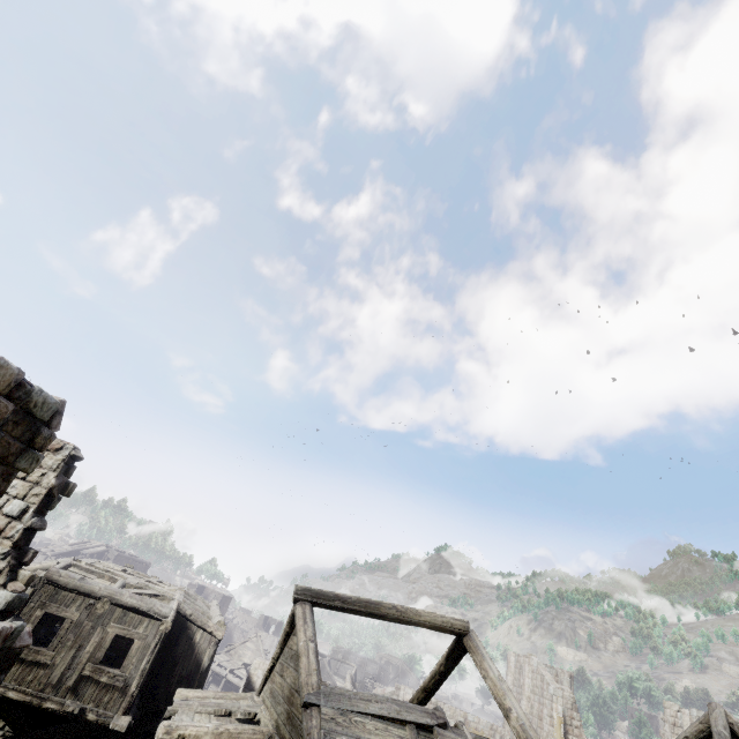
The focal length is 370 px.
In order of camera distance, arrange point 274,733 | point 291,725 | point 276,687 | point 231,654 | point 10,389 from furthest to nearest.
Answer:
1. point 231,654
2. point 276,687
3. point 274,733
4. point 291,725
5. point 10,389

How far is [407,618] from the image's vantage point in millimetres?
10195

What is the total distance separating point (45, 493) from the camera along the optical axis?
9.55 metres

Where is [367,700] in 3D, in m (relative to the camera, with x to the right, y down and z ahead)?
(-0.03, 6.33, 7.07)

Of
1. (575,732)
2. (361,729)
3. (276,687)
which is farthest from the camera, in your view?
(575,732)

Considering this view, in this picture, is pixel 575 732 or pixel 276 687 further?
pixel 575 732

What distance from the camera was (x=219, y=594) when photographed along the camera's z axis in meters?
66.1

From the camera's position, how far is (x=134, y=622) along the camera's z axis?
519 inches

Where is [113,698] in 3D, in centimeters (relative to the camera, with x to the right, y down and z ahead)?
(-839, 1078, 1212)

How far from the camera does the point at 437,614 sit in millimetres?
10469

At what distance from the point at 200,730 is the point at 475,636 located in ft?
22.9

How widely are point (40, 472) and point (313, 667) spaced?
8.53 meters

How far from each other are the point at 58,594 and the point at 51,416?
34.0ft

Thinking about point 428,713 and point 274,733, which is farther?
point 274,733

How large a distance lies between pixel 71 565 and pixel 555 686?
3395cm

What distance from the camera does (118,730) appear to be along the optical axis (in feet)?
37.3

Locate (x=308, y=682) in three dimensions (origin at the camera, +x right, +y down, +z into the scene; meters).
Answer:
(-1.18, 6.10, 7.19)

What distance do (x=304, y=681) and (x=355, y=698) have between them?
104 centimetres

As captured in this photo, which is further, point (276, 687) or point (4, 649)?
point (276, 687)

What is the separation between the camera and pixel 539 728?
28656 mm

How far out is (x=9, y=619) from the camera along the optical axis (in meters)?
8.20

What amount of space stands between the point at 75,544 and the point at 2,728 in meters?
54.9

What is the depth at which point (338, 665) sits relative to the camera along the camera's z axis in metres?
67.6
